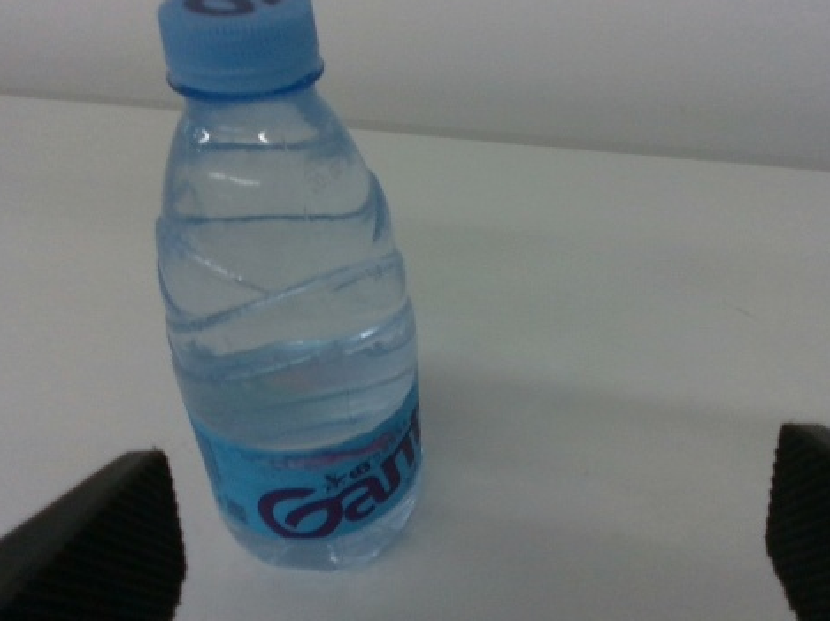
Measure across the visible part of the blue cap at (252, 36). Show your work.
Physical size ~ 3.0 cm
Edges: (165, 51), (313, 26)
Size in the image = sqrt((313 - 165)**2 + (51 - 26)**2) = 150 px
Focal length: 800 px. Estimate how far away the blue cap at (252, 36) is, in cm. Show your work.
Distance = focal length * physical size / size in the image = 800 * 3.0 / 150 = 16.0 cm
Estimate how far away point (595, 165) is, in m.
0.458
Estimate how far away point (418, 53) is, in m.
0.506
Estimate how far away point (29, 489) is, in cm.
26.7
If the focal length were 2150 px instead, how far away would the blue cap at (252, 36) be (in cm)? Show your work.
Distance = focal length * physical size / size in the image = 2150 * 3.0 / 150 = 43.0 cm
